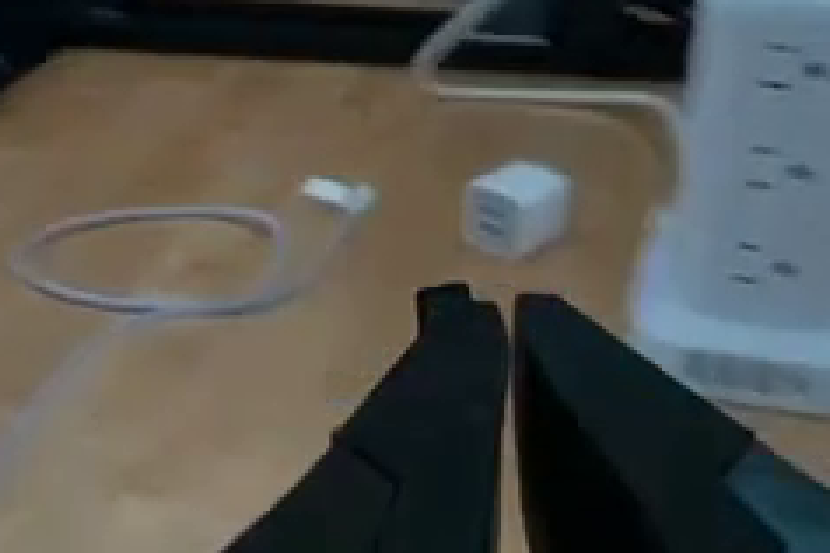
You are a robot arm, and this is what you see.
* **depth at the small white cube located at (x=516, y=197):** 0.52 m
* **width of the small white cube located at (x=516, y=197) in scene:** 0.05 m
